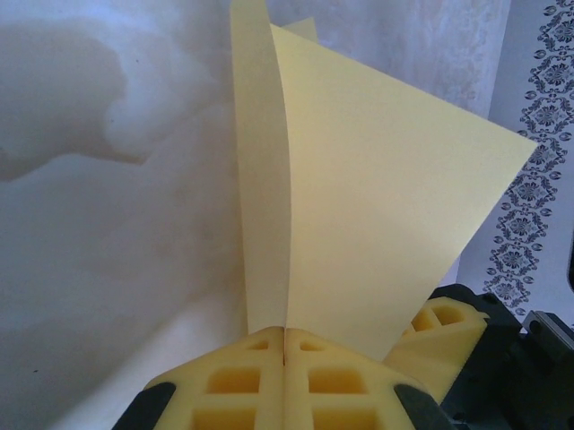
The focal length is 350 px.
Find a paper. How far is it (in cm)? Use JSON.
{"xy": [369, 178], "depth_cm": 11.4}
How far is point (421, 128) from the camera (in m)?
0.11
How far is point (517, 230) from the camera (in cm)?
58.2
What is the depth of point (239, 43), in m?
0.10
